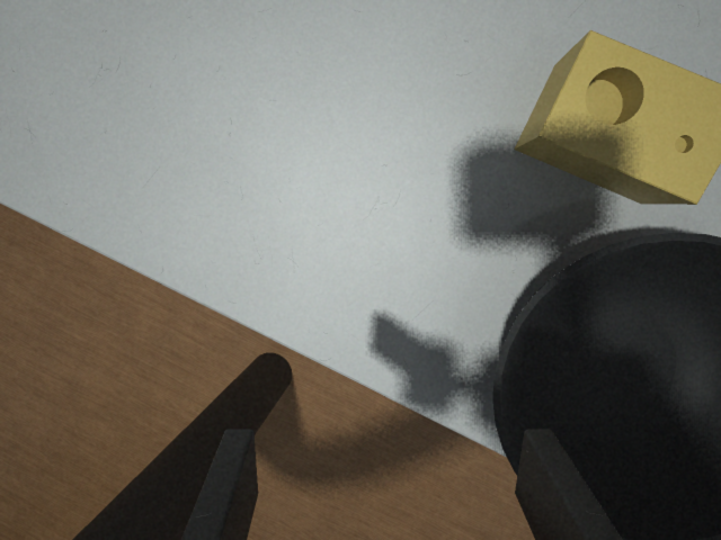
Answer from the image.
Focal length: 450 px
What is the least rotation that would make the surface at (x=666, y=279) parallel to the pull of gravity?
45°.
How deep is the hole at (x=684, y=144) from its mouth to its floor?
0.5 centimeters.
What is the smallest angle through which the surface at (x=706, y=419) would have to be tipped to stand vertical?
46°.
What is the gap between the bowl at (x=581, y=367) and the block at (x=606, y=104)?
1.1 centimeters.
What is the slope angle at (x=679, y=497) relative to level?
63°.
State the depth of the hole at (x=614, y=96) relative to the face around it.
1.7 centimeters.
